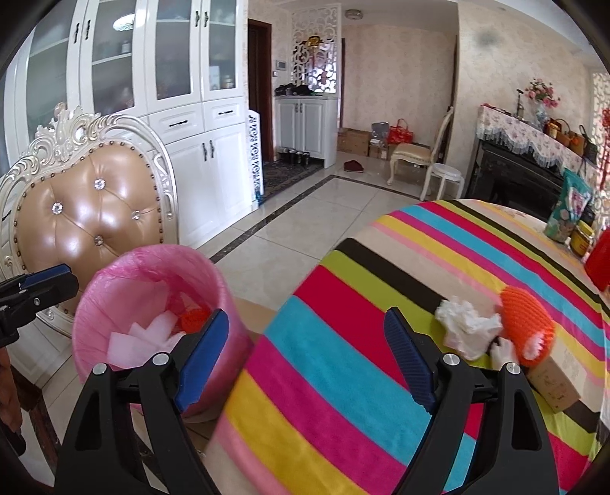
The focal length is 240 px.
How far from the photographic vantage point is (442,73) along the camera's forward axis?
2.343 metres

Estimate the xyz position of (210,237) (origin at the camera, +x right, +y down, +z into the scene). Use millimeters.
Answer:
(-737, -113, 1696)

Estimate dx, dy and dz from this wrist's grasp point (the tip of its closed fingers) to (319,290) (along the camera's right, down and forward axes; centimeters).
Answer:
(1.5, 1.6, 18.2)

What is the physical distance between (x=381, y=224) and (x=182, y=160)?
4.262 feet

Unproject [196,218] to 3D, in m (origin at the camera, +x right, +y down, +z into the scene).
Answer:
(-0.774, -0.234, 1.507)

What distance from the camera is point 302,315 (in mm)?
279

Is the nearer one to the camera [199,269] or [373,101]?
[199,269]

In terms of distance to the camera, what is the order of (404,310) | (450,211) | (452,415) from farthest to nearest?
(450,211) → (404,310) → (452,415)

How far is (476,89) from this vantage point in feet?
4.814

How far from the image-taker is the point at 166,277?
33.3 cm

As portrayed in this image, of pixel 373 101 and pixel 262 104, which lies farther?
pixel 373 101

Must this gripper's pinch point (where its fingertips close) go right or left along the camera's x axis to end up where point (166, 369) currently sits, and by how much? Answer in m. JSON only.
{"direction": "left", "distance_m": 0.051}

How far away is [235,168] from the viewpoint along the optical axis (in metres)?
1.674

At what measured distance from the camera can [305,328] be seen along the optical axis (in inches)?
10.38

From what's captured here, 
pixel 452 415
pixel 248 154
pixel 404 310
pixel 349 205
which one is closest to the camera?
pixel 452 415

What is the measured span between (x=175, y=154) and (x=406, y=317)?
4.718 ft

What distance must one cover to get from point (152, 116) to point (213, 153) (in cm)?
54.5

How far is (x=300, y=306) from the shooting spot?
0.290 metres

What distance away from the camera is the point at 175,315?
374mm

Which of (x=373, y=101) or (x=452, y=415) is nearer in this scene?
(x=452, y=415)

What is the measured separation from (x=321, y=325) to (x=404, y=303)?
11.8 cm

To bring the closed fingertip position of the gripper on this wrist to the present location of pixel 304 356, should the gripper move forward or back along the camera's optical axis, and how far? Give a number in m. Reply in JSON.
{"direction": "forward", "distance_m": 0.106}

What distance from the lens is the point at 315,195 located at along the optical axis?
2330 millimetres

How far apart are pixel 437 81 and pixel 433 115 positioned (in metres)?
0.592

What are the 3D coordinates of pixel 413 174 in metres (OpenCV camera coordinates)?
(1.466, -1.068, 2.899)

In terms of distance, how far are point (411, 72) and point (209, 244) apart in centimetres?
376.1

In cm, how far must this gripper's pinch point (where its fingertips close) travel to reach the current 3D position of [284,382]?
12.6
